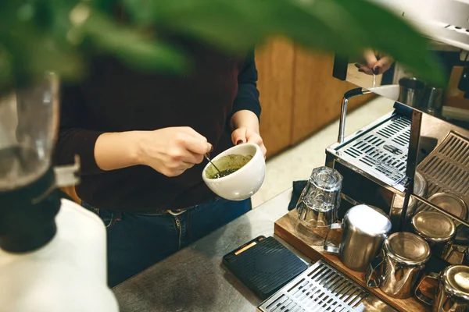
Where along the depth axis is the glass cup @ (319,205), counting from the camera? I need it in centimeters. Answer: About 153.3 centimeters.
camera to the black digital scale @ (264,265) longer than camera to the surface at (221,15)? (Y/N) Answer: Y.
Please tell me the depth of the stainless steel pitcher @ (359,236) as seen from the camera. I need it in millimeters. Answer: About 1418 millimeters.
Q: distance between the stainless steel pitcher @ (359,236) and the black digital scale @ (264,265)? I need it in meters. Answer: About 0.206 meters.
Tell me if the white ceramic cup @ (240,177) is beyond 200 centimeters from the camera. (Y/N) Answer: N.
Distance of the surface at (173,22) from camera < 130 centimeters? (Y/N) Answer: Y.
